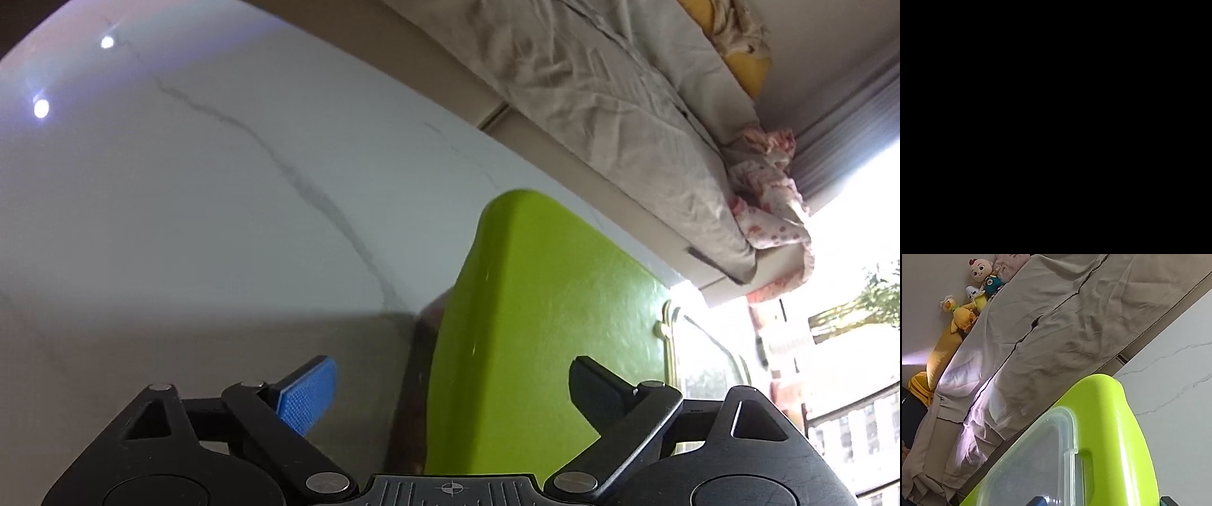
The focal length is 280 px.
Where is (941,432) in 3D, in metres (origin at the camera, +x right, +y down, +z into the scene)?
(-0.694, 0.280, 1.574)

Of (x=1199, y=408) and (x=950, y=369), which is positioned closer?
(x=1199, y=408)

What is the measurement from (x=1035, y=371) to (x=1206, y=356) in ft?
2.315

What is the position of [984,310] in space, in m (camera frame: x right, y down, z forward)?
(-0.421, -0.409, 1.576)

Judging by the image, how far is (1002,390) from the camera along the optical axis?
114.4 centimetres

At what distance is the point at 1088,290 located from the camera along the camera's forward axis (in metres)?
1.061

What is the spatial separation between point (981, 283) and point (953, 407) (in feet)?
2.584

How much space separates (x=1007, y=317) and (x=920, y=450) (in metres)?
0.857

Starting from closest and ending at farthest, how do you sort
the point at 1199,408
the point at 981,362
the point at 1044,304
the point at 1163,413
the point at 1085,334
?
the point at 1199,408, the point at 1163,413, the point at 1085,334, the point at 1044,304, the point at 981,362

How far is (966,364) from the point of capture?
1.670 metres

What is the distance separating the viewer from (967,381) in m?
1.717

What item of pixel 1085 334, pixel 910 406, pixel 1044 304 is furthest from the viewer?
pixel 910 406

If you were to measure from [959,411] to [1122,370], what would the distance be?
143.2 cm

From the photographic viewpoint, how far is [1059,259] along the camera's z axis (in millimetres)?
1370

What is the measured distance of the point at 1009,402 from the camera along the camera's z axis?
3.556 ft

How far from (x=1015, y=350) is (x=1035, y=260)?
490 millimetres

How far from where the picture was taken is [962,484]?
4.198ft

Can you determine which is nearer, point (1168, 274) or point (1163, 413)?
point (1163, 413)

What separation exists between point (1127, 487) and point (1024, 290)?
146.8 cm

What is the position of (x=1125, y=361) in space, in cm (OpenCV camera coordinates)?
(23.7, -6.9, 98.1)

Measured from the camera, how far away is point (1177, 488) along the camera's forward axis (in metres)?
0.276

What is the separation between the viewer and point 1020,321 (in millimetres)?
1517
